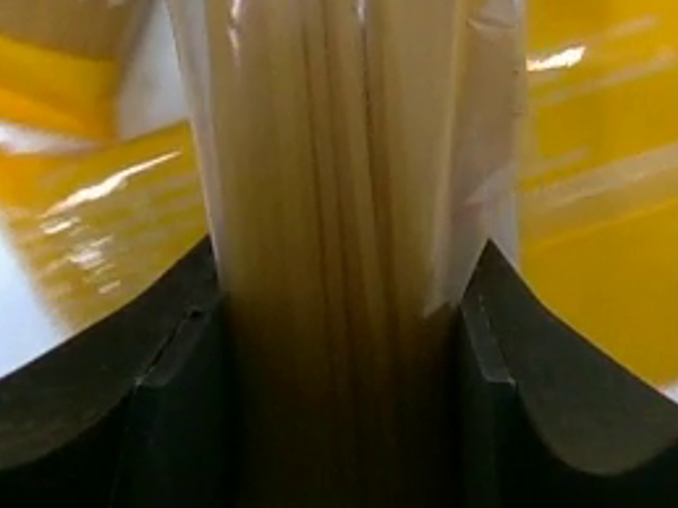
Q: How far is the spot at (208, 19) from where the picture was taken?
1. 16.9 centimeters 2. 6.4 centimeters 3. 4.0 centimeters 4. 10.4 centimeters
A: 4.
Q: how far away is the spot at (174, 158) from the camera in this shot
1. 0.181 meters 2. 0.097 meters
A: 1.
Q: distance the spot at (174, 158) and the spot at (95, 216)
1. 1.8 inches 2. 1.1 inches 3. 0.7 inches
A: 3.
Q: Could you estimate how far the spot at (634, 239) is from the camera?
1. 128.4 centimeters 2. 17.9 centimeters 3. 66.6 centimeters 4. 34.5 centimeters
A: 2.
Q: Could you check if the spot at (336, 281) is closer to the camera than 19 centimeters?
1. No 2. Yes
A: 2.
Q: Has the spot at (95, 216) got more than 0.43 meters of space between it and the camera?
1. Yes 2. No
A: 2.
